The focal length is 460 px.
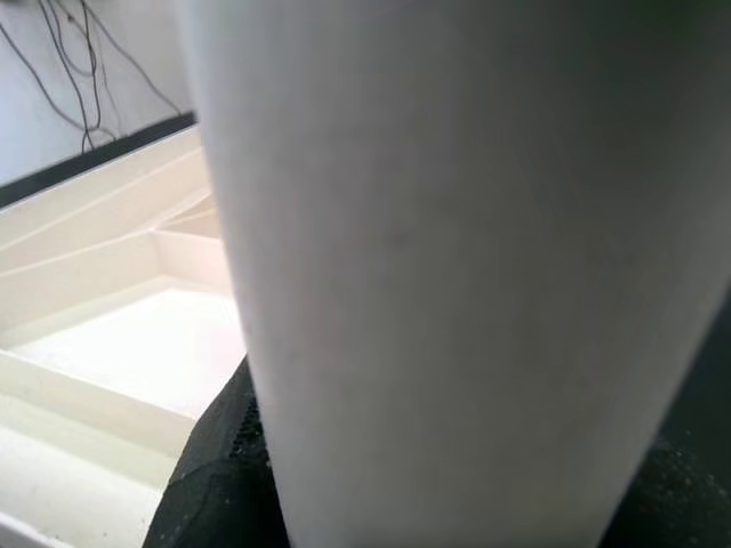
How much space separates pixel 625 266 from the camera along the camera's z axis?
0.150 feet

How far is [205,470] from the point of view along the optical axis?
0.197ft

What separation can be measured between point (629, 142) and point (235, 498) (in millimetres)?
59

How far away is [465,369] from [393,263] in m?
0.014

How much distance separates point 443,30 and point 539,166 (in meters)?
0.014

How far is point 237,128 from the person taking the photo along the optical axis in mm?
49

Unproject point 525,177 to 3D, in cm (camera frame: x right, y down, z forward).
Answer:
(1.4, -0.8, 4.1)

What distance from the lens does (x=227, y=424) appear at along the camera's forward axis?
65mm

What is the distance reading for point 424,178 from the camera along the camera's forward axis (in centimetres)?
4.3

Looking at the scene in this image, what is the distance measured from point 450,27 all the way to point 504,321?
0.028 m

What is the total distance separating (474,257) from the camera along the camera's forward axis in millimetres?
45

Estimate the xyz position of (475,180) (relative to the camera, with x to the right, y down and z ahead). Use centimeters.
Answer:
(1.0, -0.8, 4.2)

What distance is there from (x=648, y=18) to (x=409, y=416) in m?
0.045

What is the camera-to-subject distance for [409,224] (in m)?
0.045

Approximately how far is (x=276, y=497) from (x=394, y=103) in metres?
0.053

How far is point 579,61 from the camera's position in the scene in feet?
0.123

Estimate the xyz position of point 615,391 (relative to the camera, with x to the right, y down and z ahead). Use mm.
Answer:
(29, 14, 54)

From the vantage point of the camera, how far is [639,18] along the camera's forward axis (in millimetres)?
36
